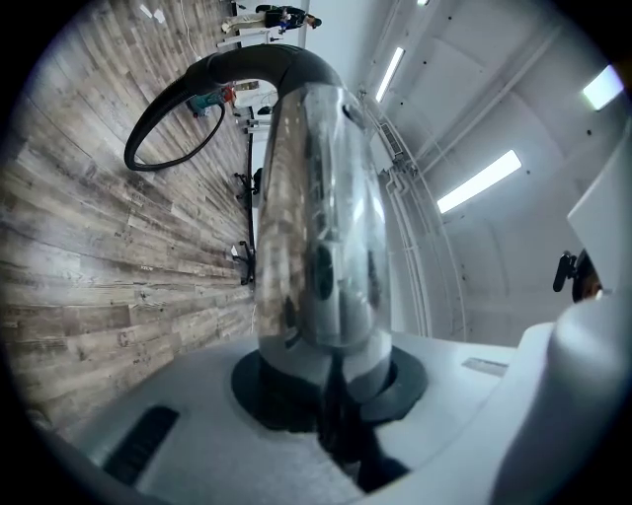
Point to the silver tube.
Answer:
(331,228)

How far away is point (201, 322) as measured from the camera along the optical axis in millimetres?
991

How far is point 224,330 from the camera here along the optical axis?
131.1 centimetres

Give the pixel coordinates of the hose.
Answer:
(148, 116)

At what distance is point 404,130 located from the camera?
8.231 ft

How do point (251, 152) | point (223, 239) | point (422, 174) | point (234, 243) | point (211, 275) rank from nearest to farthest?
point (211, 275) → point (223, 239) → point (234, 243) → point (422, 174) → point (251, 152)

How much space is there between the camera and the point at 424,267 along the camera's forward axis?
2451 mm

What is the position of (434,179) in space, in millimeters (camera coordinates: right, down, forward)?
(2137, -1304, 2161)

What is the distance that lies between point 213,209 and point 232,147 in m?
1.270

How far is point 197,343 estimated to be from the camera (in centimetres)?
85.6

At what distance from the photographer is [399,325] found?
250.9 cm

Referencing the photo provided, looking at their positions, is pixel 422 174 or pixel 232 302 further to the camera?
pixel 422 174

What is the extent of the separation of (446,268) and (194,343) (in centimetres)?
334.1

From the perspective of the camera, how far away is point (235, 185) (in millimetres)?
2069

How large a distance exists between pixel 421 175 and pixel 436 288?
2088 millimetres

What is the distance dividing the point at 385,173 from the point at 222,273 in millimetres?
3477

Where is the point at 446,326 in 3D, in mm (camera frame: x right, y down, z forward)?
(2341, 1392, 2033)

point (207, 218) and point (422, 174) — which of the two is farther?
point (422, 174)

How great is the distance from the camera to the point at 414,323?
2.256 m
